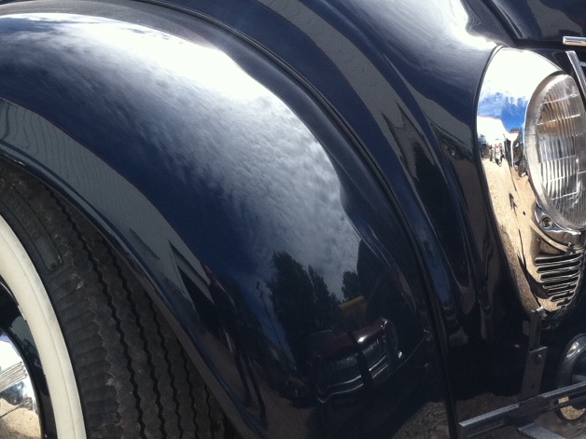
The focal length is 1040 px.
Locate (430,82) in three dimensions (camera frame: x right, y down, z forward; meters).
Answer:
(0.21, -0.21, 1.56)

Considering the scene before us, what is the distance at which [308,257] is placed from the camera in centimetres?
144

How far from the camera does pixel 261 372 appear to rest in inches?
54.7

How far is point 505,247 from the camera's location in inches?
60.8

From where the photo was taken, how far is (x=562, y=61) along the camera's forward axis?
5.75 ft

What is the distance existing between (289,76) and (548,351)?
59cm

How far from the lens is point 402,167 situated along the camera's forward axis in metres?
1.53

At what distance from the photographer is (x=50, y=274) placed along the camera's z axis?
1539mm

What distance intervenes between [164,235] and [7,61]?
414 mm

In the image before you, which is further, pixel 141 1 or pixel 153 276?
pixel 141 1

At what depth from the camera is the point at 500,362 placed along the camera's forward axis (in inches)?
61.3

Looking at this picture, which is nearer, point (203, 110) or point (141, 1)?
point (203, 110)

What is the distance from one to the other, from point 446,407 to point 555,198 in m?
0.36

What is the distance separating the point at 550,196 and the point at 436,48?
288 millimetres

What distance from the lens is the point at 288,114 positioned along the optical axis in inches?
60.6

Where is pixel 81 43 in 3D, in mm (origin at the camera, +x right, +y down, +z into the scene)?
(-318, -266, 1590)

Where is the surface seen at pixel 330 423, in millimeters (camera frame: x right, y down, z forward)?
(52, 277, 1411)

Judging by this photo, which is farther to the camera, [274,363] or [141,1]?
[141,1]

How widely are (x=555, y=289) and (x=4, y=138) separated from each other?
863 millimetres

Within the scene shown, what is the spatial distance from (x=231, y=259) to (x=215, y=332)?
10 cm

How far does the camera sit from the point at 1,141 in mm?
1544
